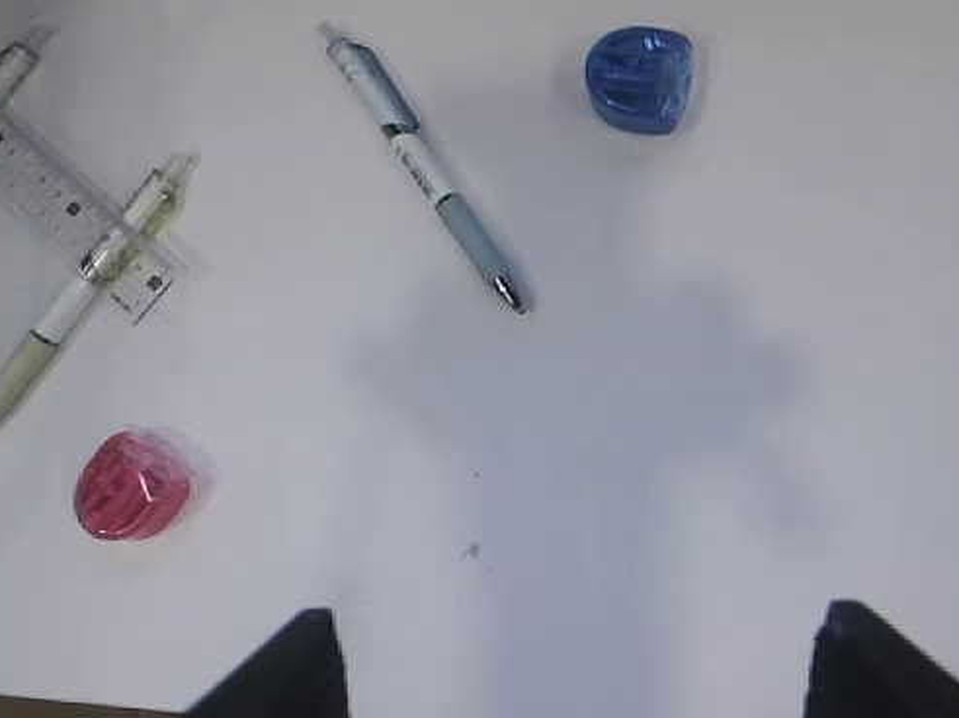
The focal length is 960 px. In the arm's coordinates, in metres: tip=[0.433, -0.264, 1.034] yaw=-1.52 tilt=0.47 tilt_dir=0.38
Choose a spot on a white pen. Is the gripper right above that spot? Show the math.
White pen: at (153, 203)
Going straight down, the gripper lands at: (662, 505)
Error right in the image ≈ -0.210 m
Error up in the image ≈ 0.124 m
Image right, in the arm's axes = (cos(yaw), sin(yaw)) = (cos(-1.52), sin(-1.52)) = (0.051, -0.999)
Image up, in the arm's axes = (-sin(yaw), cos(yaw)) = (0.999, 0.051)
Move = error right × image right + error up × image up = -0.210 × (0.051, -0.999) + 0.124 × (0.999, 0.051) = (0.113, 0.216) m
Target = tip + move = (0.433, -0.264) + (0.113, 0.216) = (0.546, -0.048) m
Length of the move = √(0.113² + 0.216²) = 0.244 m
Lined up (within 0.02 m)? 0.244 ≥ 0.02, so no
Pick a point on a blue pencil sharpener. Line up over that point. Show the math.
Blue pencil sharpener: at (639, 69)
Going straight down, the gripper lands at: (662, 505)
Error right in the image ≈ -0.008 m
Error up in the image ≈ 0.168 m
Image right, in the arm's axes = (cos(yaw), sin(yaw)) = (cos(-1.52), sin(-1.52)) = (0.051, -0.999)
Image up, in the arm's axes = (-sin(yaw), cos(yaw)) = (0.999, 0.051)
Move = error right × image right + error up × image up = -0.008 × (0.051, -0.999) + 0.168 × (0.999, 0.051) = (0.167, 0.017) m
Target = tip + move = (0.433, -0.264) + (0.167, 0.017) = (0.600, -0.247) m
Length of the move = √(0.167² + 0.017²) = 0.168 m
Lined up to begin with (within 0.02 m)? 0.168 ≥ 0.02, so no
